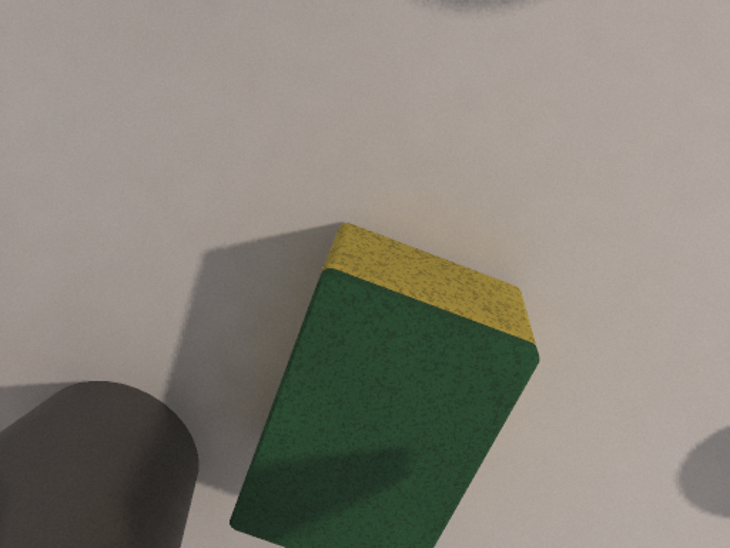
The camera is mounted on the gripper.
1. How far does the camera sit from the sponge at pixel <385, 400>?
About 16.7 cm from the camera.
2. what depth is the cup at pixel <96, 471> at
Close to 17.9 cm.
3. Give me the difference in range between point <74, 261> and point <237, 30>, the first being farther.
That's about 3.3 cm.
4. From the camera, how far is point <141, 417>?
21.1 cm.
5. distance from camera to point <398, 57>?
The camera is 17.2 cm from point <398, 57>.
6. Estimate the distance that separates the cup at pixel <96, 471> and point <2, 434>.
Close to 3.7 cm.
